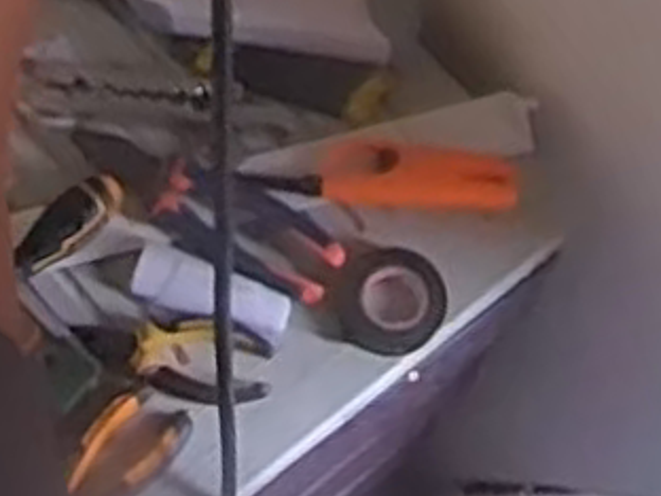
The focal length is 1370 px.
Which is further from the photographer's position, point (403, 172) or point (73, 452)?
point (403, 172)

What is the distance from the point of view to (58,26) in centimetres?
95.5

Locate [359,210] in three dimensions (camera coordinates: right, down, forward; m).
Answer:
(0.018, -0.024, 0.926)

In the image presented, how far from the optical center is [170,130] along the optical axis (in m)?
0.936

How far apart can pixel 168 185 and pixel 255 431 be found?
168 mm

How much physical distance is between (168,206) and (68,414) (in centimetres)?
15.4

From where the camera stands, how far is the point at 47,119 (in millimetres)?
930

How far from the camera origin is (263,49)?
925mm

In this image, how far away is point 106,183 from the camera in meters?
0.886

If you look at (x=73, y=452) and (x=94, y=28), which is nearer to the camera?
(x=73, y=452)

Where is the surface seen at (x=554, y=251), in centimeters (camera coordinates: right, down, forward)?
(14.6, 0.3, 94.0)

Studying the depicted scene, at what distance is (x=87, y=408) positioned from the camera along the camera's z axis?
0.850 metres

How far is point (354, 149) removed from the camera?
3.078ft

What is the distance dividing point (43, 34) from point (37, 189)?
11.4 centimetres

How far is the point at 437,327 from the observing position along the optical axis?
2.945ft

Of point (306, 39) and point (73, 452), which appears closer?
point (73, 452)

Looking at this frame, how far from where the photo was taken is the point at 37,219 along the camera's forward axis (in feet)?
2.886

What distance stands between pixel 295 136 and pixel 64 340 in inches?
8.96

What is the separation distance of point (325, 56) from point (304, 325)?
0.183 metres

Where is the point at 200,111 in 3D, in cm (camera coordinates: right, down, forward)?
(-8.9, -9.3, 93.9)

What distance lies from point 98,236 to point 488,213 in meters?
0.257
